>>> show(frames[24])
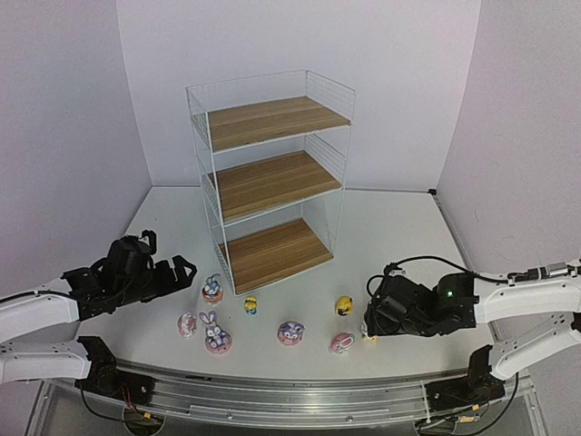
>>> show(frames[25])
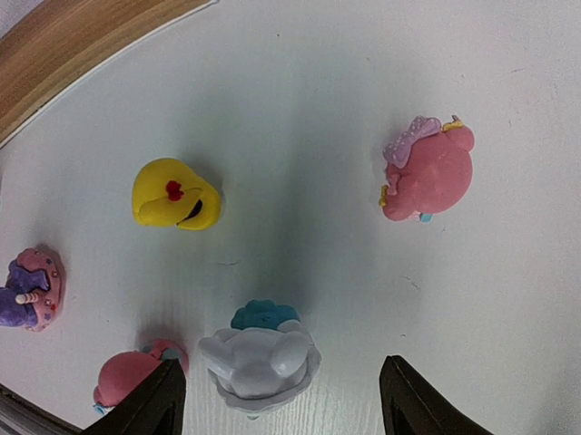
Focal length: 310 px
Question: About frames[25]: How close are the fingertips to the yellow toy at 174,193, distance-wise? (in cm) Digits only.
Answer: 8.9

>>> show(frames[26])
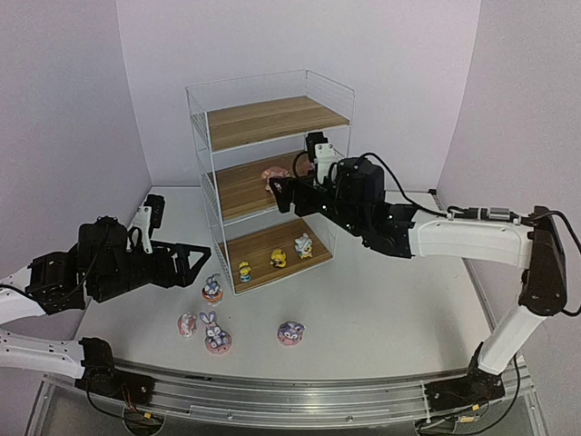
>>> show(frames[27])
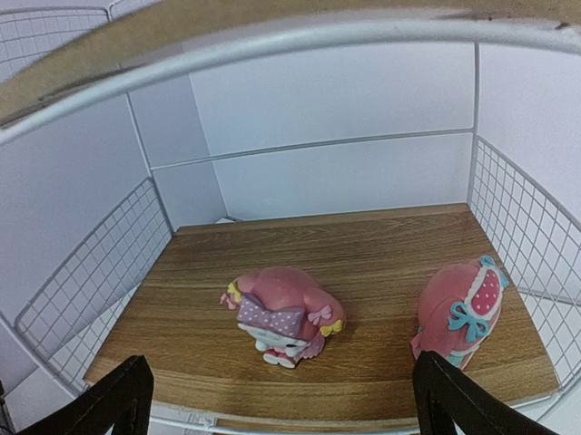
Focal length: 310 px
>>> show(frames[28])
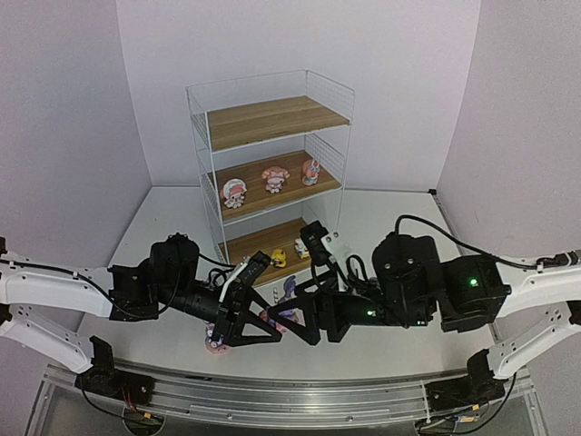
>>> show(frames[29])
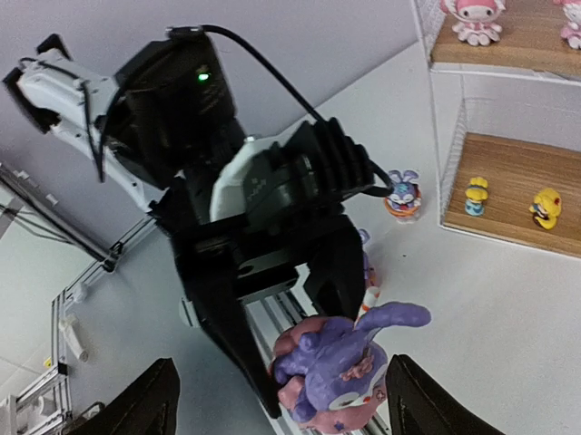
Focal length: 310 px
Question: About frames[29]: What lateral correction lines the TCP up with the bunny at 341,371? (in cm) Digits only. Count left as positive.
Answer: -2.2

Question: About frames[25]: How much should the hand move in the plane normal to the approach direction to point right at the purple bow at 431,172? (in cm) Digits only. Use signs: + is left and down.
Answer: -6.4, -5.1

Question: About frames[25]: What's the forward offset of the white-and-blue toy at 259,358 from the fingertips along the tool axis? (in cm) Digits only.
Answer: 1.5

